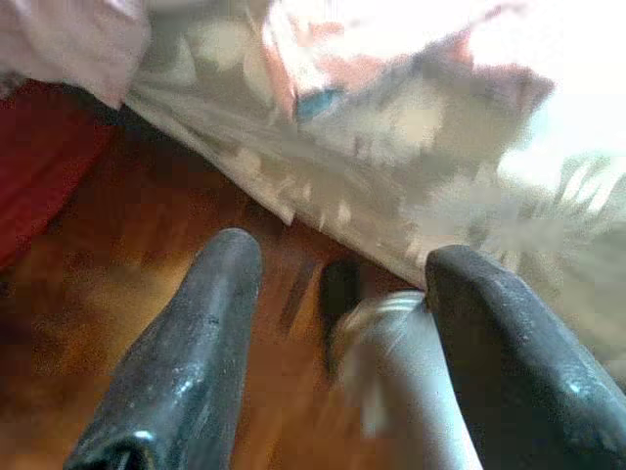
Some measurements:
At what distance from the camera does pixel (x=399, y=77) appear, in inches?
9 inches
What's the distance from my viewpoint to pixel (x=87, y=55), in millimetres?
236 millimetres
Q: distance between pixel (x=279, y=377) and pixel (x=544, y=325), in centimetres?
62 centimetres
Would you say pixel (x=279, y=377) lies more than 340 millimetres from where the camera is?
yep
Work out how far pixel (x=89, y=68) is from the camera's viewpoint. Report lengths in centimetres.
25 centimetres
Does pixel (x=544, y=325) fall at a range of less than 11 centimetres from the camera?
yep
